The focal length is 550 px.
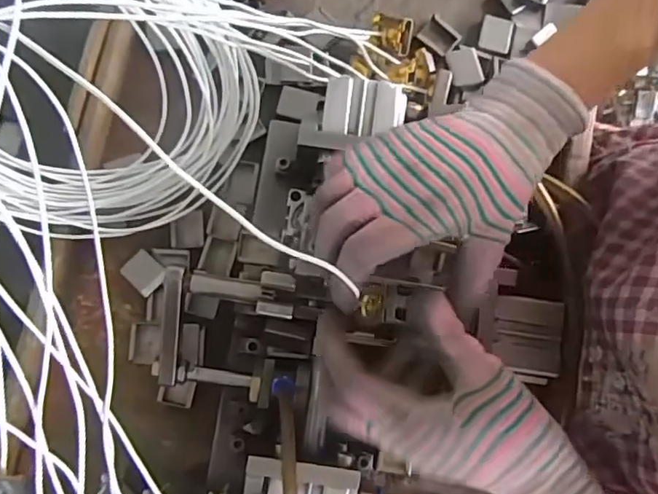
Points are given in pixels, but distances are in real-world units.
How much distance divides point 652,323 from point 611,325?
26 mm

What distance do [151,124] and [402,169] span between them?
262mm

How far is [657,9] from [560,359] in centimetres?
22.1

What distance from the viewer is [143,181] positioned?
0.42 metres

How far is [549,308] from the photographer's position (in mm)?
387

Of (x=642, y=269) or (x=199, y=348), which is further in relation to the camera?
(x=199, y=348)

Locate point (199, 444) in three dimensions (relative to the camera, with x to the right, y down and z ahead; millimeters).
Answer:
(-103, 156, 421)

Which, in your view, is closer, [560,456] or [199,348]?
[560,456]

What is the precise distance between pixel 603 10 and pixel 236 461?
376 mm

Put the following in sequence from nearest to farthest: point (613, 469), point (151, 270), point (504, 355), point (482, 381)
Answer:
point (482, 381)
point (613, 469)
point (504, 355)
point (151, 270)

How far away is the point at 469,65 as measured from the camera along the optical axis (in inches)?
18.49

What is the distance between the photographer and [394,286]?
0.32 meters

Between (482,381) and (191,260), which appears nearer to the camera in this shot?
(482,381)

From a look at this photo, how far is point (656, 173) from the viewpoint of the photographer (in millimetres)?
367

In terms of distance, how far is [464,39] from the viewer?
1.600ft

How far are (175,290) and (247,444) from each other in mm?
129

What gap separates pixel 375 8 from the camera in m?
0.49

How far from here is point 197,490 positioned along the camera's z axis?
39.9cm

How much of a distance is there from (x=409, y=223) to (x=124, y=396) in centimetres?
27.4

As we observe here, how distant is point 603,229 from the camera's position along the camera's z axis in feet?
1.14

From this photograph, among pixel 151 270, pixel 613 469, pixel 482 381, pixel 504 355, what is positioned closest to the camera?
pixel 482 381

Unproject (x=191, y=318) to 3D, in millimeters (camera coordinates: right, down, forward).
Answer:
(-108, 56, 423)

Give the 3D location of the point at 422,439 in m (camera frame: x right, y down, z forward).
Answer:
(0.050, 0.104, 0.291)
